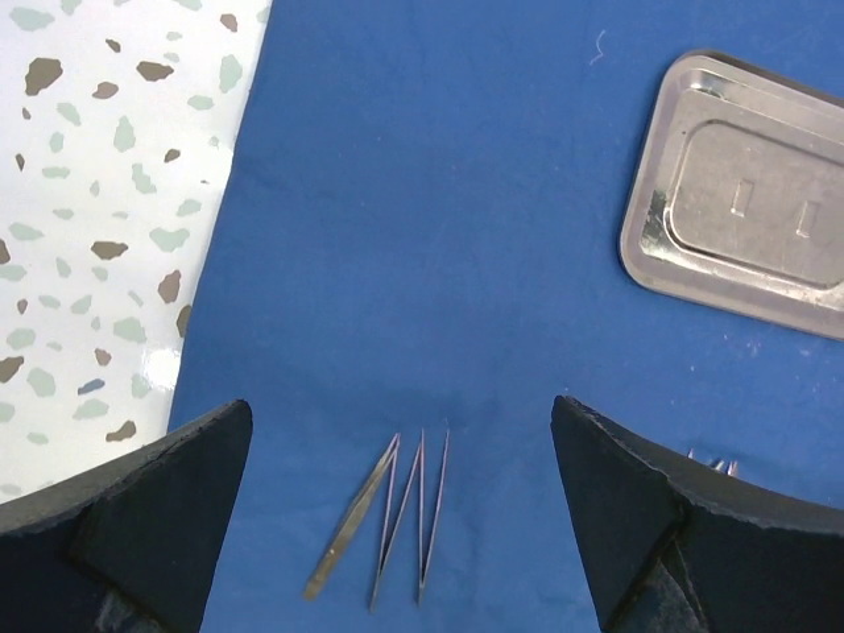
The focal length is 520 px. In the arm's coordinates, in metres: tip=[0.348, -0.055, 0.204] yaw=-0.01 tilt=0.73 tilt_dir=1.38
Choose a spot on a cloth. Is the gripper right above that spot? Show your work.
Cloth: at (414, 271)
Spot straight below the gripper: (364, 322)
Gap right in the image ~ 0.033 m
Gap up in the image ~ 0.033 m
Image right, in the arm's axes = (cos(yaw), sin(yaw)) = (cos(-0.01), sin(-0.01)) = (1.000, -0.010)
Image up, in the arm's axes = (-sin(yaw), cos(yaw)) = (0.010, 1.000)
Move = gap right * image right + gap up * image up = 0.033 * (1.000, -0.010) + 0.033 * (0.010, 1.000) = (0.033, 0.033) m
Goal = tip + move = (0.348, -0.055) + (0.033, 0.033) = (0.381, -0.022) m
Length of the move = sqrt(0.033**2 + 0.033**2) = 0.047 m
Lined up (within 0.02 m)? 0.047 >= 0.02, so no
